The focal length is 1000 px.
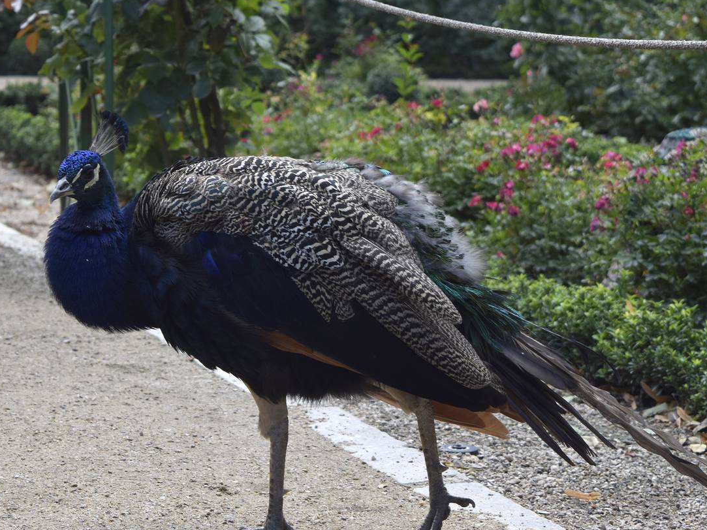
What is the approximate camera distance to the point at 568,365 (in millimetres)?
3213

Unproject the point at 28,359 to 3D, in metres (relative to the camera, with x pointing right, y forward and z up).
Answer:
(-1.63, 5.02, -0.47)

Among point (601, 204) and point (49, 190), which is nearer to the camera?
point (601, 204)

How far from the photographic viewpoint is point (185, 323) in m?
3.03

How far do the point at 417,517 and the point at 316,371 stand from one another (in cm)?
74

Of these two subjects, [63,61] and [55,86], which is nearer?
[63,61]

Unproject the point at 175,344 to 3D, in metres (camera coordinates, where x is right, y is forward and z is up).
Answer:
(-0.57, 3.19, -0.26)

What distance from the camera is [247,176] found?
3112mm

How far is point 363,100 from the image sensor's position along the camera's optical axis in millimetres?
10616

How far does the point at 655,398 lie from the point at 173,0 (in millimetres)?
3831

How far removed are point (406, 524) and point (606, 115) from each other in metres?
7.61

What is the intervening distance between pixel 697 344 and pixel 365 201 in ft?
6.41

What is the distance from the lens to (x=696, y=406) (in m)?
4.25

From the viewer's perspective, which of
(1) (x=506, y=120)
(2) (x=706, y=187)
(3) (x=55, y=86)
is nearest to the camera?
(2) (x=706, y=187)

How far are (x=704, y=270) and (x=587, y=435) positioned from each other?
1.15m

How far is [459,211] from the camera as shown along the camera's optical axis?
6.85m

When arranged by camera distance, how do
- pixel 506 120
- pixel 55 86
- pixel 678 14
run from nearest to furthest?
pixel 506 120
pixel 678 14
pixel 55 86

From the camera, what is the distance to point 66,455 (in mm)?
3858

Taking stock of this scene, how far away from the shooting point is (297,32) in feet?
65.4

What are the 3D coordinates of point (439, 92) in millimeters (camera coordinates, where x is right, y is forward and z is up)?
(1012, 11657, 2028)

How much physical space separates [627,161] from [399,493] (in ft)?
12.1

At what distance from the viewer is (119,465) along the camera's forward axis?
3.79 metres

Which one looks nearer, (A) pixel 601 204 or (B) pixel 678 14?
(A) pixel 601 204
